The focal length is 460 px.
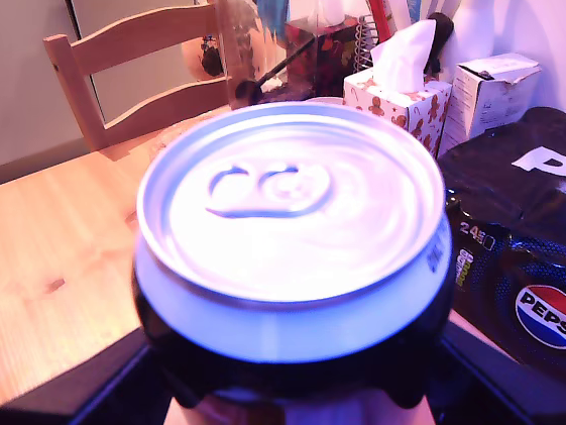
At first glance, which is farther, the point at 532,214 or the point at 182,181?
the point at 532,214

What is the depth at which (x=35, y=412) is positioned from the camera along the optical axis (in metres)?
0.07

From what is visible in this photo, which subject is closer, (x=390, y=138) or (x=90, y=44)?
(x=390, y=138)

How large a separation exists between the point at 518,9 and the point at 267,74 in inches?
15.31

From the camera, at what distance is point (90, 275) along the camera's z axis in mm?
540

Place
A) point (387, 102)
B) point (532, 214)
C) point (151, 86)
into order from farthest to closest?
point (151, 86), point (387, 102), point (532, 214)

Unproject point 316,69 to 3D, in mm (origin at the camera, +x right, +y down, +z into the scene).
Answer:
(59, -252, 808)

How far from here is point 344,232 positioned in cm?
7.3

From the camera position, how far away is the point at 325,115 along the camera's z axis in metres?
0.10

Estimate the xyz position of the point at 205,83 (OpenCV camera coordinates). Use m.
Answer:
(-0.145, -0.242, 0.866)

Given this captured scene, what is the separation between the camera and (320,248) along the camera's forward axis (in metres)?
0.07

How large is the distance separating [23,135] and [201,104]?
1.34m

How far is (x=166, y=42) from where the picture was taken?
0.81 metres

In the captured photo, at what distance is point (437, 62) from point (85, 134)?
1.795 ft

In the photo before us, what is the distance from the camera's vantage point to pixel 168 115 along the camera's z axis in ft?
2.71

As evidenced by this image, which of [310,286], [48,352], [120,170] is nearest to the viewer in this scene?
[310,286]

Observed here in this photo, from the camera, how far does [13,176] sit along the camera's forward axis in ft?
6.29

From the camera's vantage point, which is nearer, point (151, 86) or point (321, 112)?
point (321, 112)

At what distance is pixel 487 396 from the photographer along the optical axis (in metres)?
0.09

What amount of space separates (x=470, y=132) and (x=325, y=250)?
1.990 feet

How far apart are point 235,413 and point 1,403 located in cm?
44.8

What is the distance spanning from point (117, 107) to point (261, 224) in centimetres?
205.1

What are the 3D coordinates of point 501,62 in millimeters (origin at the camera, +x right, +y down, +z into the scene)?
(285, -196, 597)
